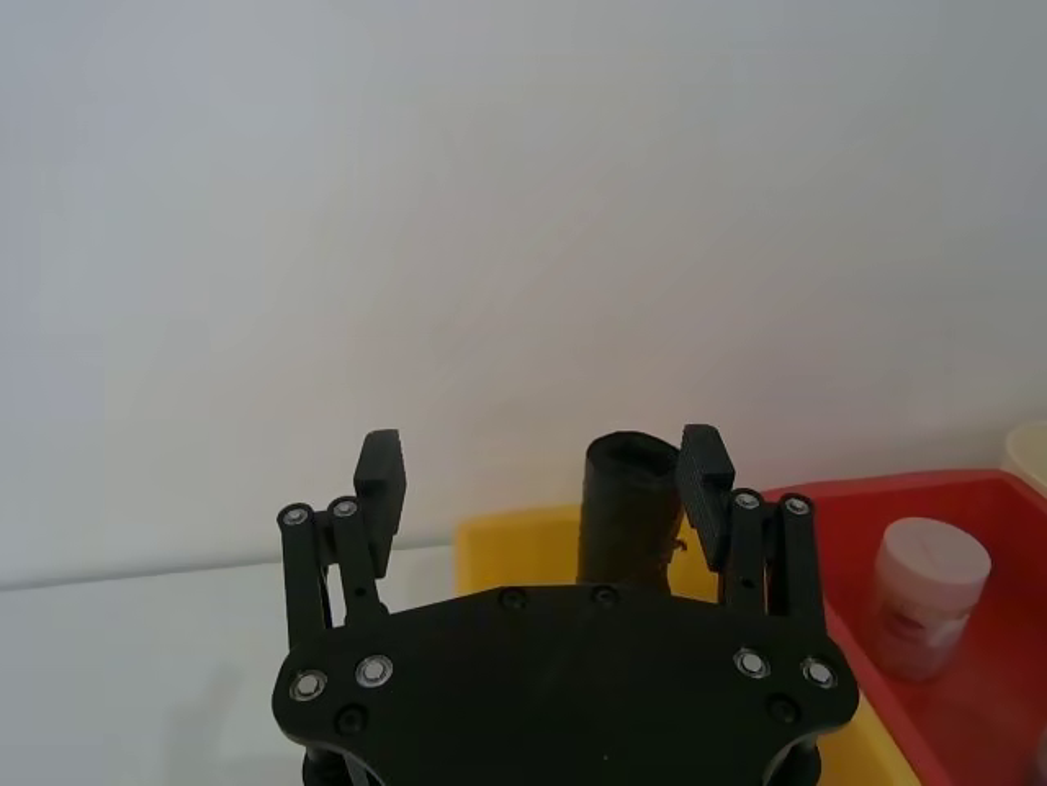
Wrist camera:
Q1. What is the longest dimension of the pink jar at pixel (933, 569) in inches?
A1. It measures roughly 3.8 inches.

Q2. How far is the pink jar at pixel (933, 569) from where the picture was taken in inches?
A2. The camera is 13.3 inches from the pink jar at pixel (933, 569).

